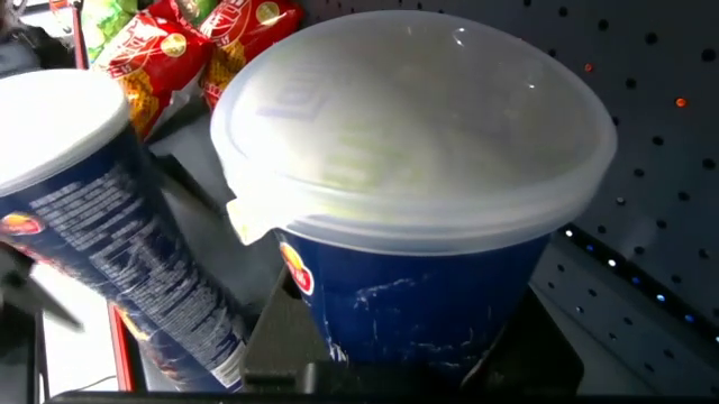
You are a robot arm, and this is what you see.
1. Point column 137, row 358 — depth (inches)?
10.8 in
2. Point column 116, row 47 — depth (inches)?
17.5 in
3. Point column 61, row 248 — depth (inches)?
4.9 in
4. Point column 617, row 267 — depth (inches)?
9.5 in
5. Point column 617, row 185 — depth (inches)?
9.1 in
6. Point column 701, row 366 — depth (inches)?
8.5 in
